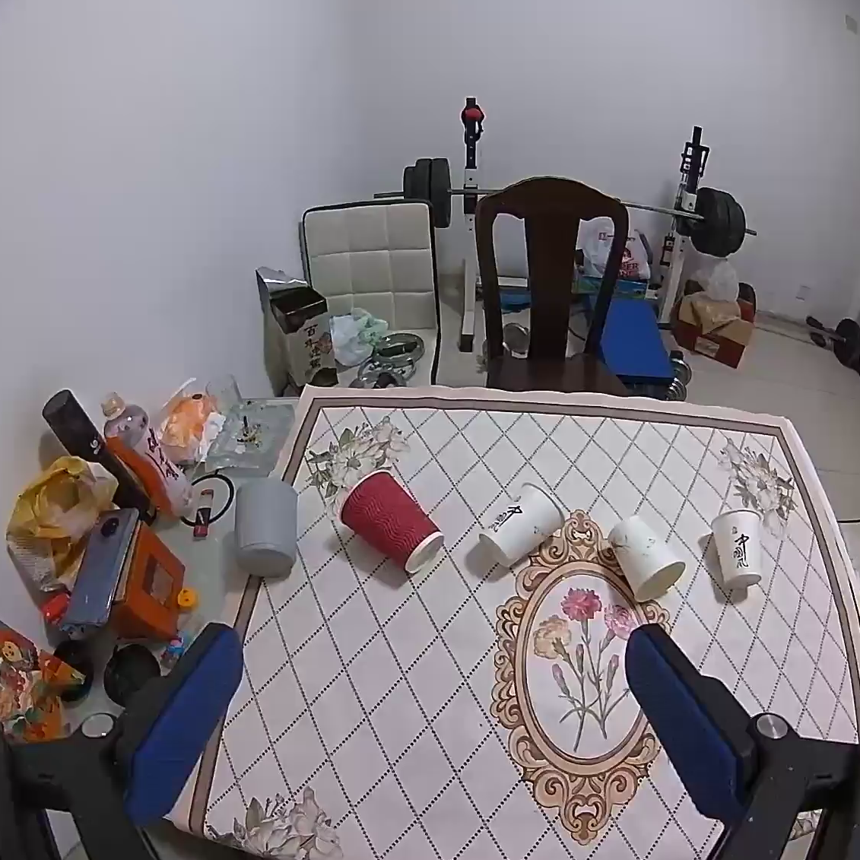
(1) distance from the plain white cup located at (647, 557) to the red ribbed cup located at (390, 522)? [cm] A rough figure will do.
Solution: Approx. 30 cm
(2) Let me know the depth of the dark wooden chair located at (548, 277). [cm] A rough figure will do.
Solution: Approx. 118 cm
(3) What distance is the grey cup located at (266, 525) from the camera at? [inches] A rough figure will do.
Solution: Approx. 21 in
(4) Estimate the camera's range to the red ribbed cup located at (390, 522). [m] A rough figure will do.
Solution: Approx. 0.54 m
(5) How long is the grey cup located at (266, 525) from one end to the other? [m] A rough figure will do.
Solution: Approx. 0.13 m
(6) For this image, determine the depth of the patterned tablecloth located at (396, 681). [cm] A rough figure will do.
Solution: Approx. 49 cm
